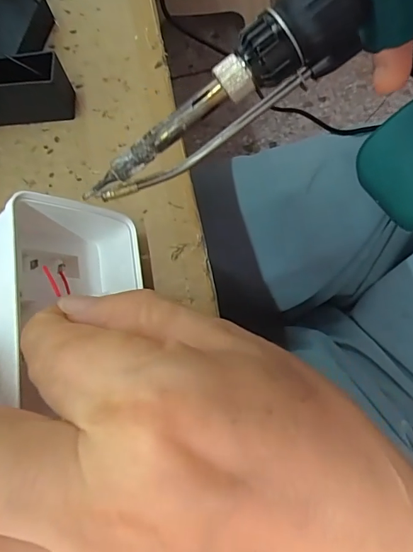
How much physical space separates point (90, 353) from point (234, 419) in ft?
0.12

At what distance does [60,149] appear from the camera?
206 millimetres

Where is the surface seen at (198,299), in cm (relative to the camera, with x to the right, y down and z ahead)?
(-0.4, 1.0, 18.6)

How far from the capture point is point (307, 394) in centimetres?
11.0

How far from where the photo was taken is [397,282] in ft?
1.16

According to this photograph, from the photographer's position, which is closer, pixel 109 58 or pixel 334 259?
pixel 109 58

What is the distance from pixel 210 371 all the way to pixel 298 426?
2.5 centimetres

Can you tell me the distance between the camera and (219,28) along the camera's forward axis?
1114 millimetres

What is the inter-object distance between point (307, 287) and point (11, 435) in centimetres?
33.7

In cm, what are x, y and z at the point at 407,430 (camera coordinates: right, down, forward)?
(14.5, 11.1, 32.1)

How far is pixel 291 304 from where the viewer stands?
43.7cm

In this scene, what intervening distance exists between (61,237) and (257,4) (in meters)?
1.15

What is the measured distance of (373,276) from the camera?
385 mm

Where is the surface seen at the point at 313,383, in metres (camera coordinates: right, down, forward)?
(0.028, 0.028, 0.116)

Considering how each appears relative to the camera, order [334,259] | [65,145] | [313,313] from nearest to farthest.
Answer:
[65,145], [334,259], [313,313]

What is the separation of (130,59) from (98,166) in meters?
0.06

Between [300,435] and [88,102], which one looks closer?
[300,435]

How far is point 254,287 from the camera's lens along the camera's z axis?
437mm

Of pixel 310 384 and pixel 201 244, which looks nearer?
pixel 310 384

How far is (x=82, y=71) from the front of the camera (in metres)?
0.22

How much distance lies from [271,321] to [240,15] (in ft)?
3.11

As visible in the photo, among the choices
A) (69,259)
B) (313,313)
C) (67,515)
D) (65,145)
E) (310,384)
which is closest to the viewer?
(67,515)

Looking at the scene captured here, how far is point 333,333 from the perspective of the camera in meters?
0.42
